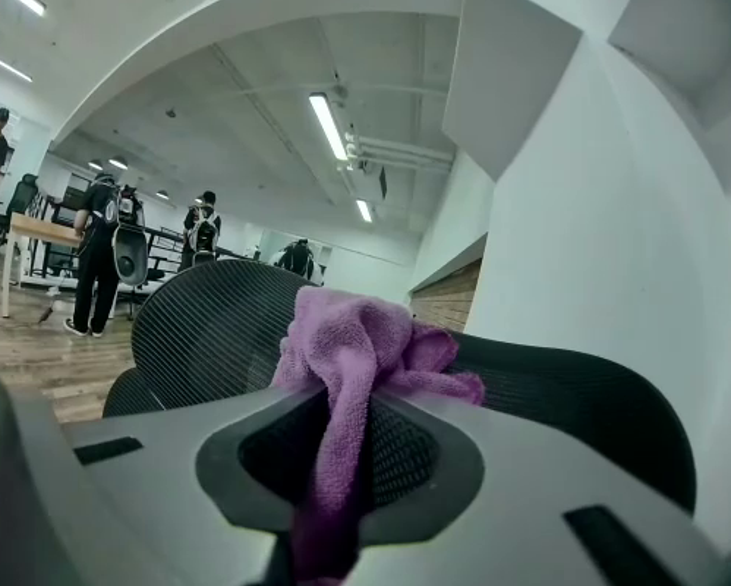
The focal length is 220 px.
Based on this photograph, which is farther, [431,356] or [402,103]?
[402,103]

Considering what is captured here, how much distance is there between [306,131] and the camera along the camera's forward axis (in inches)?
112.48

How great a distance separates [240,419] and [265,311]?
11.5cm

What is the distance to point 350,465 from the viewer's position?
88 millimetres

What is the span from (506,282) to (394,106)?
269.7 centimetres

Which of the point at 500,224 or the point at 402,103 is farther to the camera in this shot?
the point at 402,103

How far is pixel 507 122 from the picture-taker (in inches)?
12.82

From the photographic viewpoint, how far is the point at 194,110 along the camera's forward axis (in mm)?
2334

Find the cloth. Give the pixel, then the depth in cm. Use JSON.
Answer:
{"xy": [355, 346], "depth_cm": 10.1}

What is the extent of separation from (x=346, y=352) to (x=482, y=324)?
0.394 m

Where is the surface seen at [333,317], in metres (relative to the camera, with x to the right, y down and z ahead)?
(-0.015, 0.012, 0.103)

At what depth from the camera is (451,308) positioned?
145.3 centimetres

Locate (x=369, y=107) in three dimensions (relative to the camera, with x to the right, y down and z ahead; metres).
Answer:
(0.087, -2.229, 2.148)

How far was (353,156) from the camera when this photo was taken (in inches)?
105.35

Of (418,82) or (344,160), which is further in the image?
(344,160)

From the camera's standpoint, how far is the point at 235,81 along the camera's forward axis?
1.874 m

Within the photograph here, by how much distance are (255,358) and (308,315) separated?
0.253 ft

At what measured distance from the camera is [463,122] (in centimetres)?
43.2

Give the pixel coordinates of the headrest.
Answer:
[572, 396]
